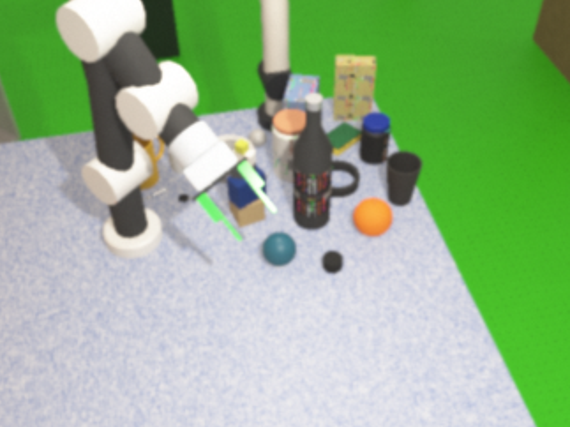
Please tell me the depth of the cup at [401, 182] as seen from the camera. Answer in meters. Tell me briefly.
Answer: It's roughly 1.41 m from the lens.
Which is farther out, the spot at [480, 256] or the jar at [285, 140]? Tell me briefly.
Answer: the spot at [480, 256]
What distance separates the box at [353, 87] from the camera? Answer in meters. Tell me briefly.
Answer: 1.60 m or so.
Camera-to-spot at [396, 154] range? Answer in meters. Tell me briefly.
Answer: 1.44 m from the camera.
